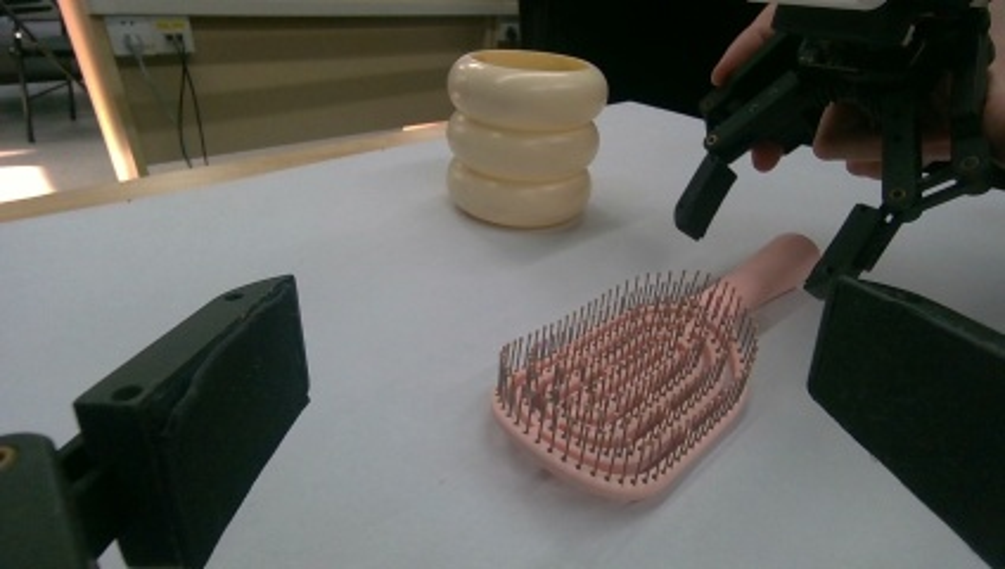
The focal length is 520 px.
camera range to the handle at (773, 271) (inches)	11
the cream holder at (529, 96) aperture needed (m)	0.10
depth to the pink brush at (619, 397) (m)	0.20
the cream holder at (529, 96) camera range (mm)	297
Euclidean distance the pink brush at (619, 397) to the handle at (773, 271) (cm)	13
